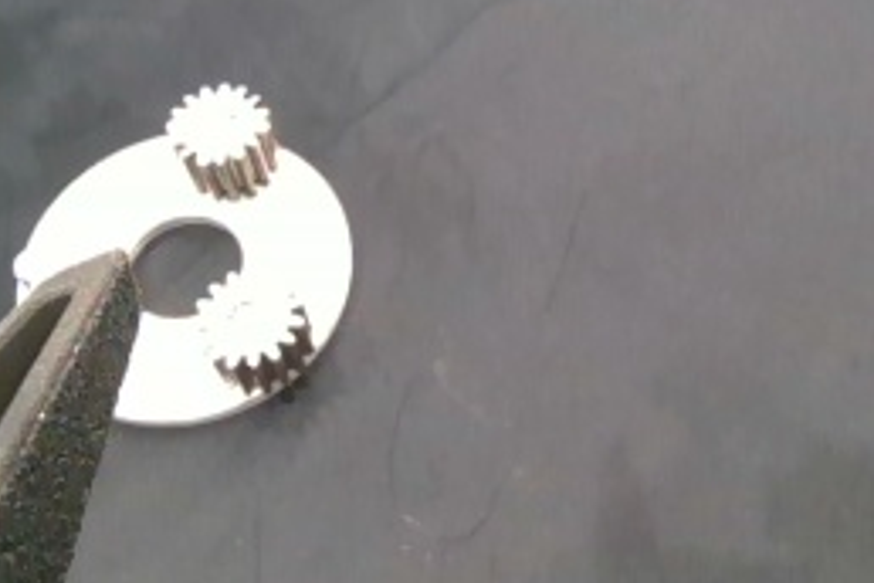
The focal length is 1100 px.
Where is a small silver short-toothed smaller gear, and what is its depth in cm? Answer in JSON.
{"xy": [218, 127], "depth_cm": 45.5}
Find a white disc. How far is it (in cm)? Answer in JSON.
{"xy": [133, 198], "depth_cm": 47.6}
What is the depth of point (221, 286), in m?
0.458
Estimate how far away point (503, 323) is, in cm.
44.3
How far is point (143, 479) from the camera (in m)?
0.420
